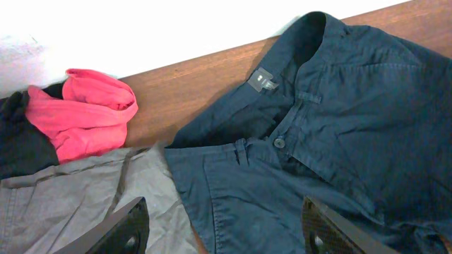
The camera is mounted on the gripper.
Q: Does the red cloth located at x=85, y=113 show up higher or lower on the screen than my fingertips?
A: higher
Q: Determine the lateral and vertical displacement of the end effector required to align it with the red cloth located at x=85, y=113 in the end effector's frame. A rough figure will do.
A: left by 24 cm, down by 8 cm
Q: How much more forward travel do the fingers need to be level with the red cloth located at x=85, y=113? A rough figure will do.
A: 29 cm
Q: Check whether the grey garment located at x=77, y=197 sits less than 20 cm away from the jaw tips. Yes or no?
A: no
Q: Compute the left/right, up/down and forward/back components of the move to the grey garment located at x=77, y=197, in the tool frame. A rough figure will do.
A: left by 23 cm, down by 18 cm, forward by 19 cm
